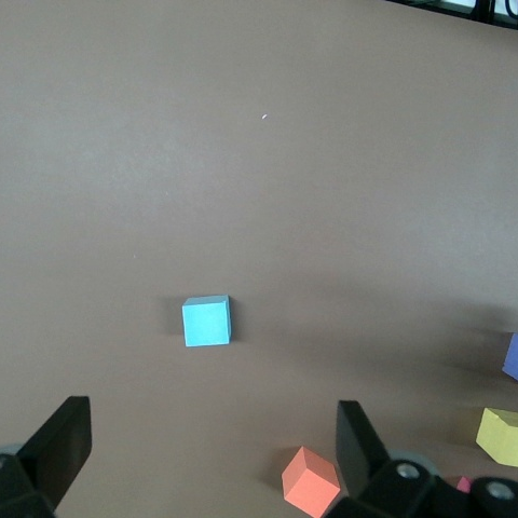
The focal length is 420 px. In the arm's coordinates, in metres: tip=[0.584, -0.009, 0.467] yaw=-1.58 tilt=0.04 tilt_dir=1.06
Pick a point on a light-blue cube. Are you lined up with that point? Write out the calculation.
Light-blue cube: pixel (206, 321)
Spot straight below the gripper: (244, 282)
Error right in the image ≈ -0.053 m
Error up in the image ≈ -0.046 m
Image right, in the arm's axes = (cos(yaw), sin(yaw)) = (cos(-1.58), sin(-1.58)) = (-0.009, -1.000)
Image up, in the arm's axes = (-sin(yaw), cos(yaw)) = (1.000, -0.009)
Move = error right · image right + error up · image up = -0.053 · (-0.009, -1.000) + (-0.046) · (1.000, -0.009) = (-0.046, 0.053) m
New position = tip + move = (0.584, -0.009) + (-0.046, 0.053) = (0.538, 0.044) m
Length of the move = √((-0.046)² + 0.053²) = 0.070 m
Lined up (within 0.02 m)? 0.070 ≥ 0.02, so no
